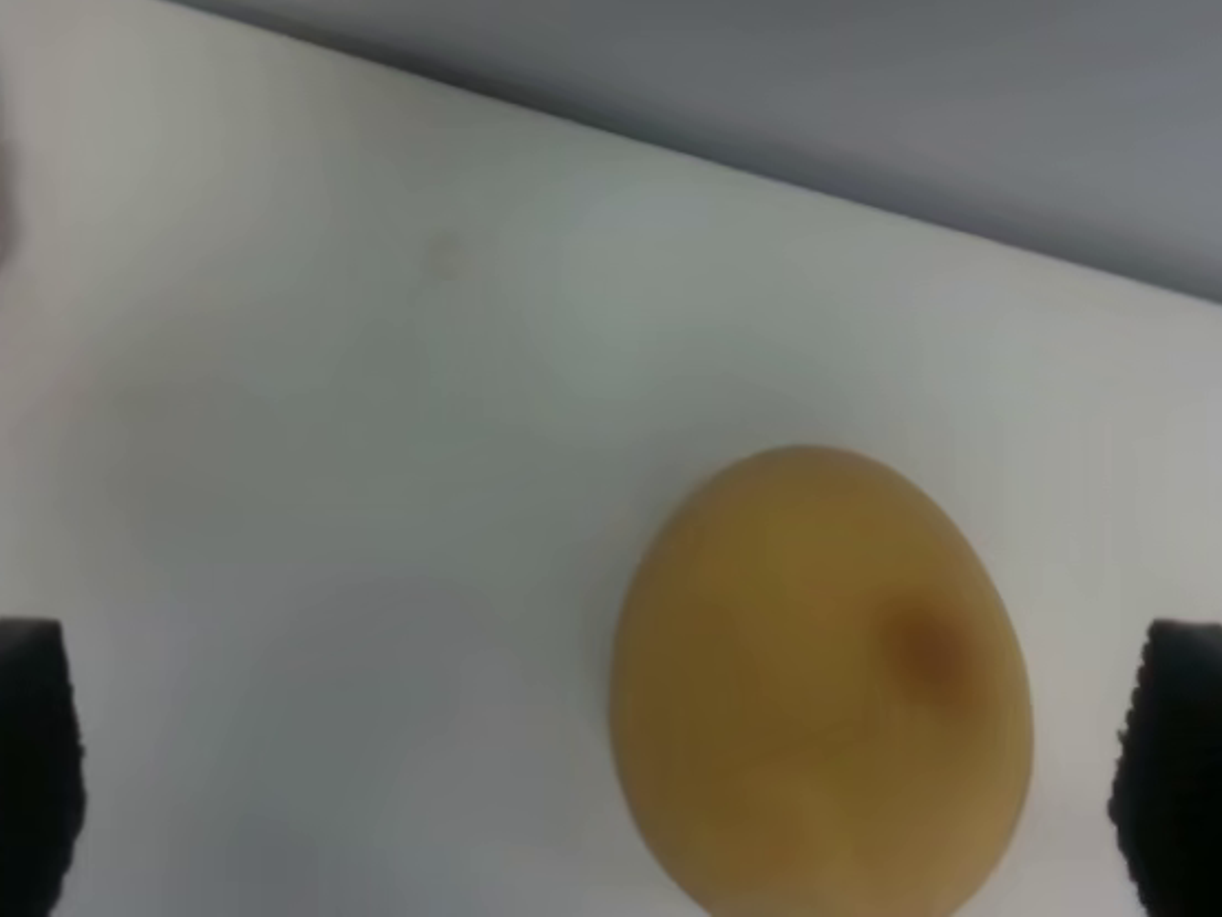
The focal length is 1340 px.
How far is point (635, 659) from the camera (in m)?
0.193
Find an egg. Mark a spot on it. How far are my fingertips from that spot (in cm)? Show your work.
Where the fingertips would meet: pixel (603, 723), depth ~ 12.0 cm
Egg: pixel (823, 701), depth ~ 17.0 cm
Ahead = object depth - fingertip depth = 17.0 - 12.0 = 5.0 cm
Right of the fingertips ~ 2.9 cm
Down from the fingertips ~ 1.0 cm
Distance = sqrt(ahead**2 + right**2 + down**2) = sqrt(5.0**2 + 2.9**2 + 1.0**2) = 5.9 cm
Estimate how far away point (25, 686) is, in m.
0.101
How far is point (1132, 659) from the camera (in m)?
0.228
